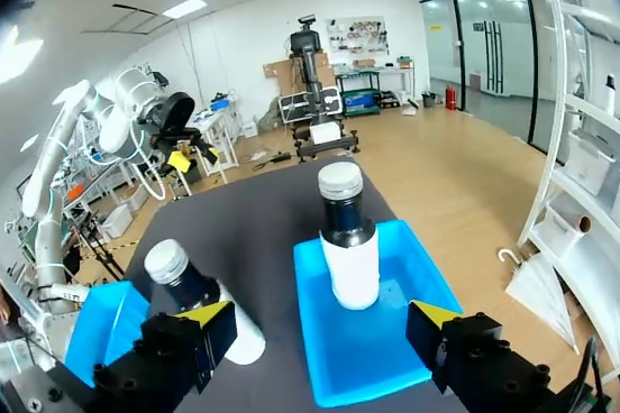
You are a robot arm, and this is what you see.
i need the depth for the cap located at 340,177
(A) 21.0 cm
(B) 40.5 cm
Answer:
A
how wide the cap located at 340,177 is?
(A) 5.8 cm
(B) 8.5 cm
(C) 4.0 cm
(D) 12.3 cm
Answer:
C
